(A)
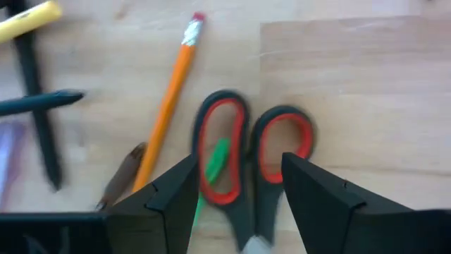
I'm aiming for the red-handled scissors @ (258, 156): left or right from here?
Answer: right
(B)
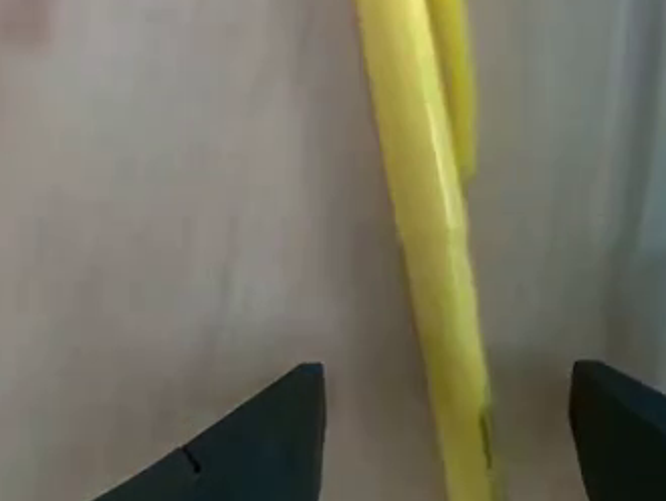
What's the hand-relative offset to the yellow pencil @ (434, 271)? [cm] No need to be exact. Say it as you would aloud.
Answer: left: one centimetre; up: two centimetres; forward: zero centimetres
